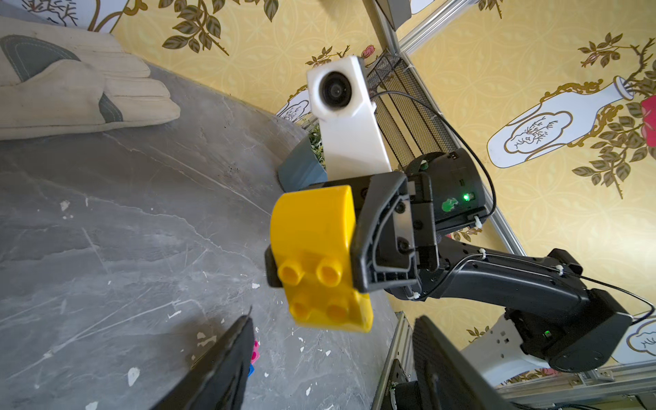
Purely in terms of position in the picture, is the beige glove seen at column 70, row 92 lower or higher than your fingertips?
Higher.
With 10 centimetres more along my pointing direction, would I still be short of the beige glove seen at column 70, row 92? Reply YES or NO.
YES.
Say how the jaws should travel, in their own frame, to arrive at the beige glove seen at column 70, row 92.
Left by 29.9 centimetres, up by 7.1 centimetres, forward by 22.5 centimetres.
